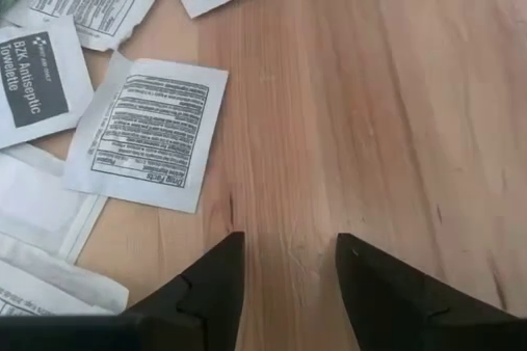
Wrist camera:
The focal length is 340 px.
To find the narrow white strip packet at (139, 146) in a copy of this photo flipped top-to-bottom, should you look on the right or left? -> left
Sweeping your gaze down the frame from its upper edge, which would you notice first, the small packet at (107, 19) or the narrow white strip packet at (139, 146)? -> the small packet
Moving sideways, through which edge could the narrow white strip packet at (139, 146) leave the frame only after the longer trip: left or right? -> right
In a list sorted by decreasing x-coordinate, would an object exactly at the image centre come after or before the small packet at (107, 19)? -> before
